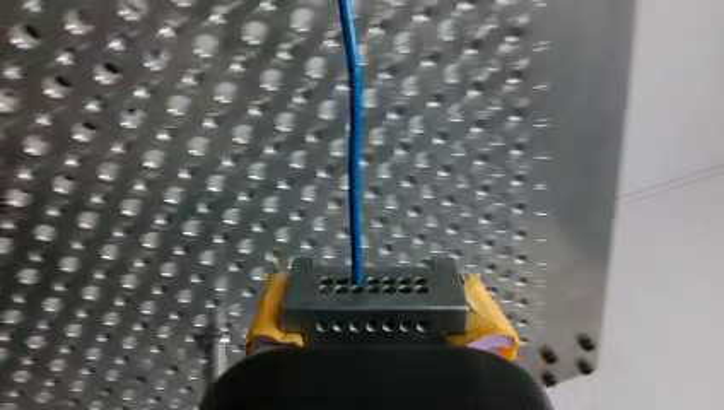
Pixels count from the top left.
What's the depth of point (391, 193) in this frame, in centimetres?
26.7 centimetres

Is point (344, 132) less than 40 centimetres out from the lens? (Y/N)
Y

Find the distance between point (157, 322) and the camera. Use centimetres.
28.0 centimetres

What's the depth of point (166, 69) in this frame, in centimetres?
20.7 centimetres

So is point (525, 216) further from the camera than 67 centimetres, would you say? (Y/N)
N

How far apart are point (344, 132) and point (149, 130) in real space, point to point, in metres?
0.085 metres

